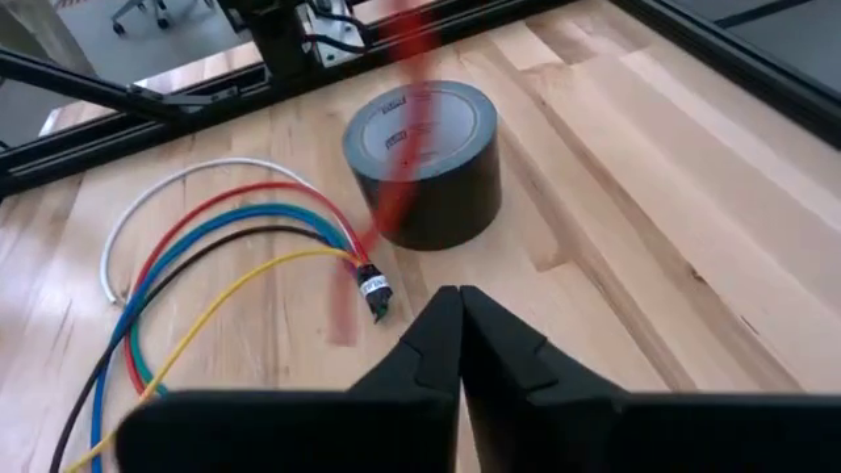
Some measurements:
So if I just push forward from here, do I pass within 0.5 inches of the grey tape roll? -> no
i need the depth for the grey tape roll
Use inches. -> 10.8
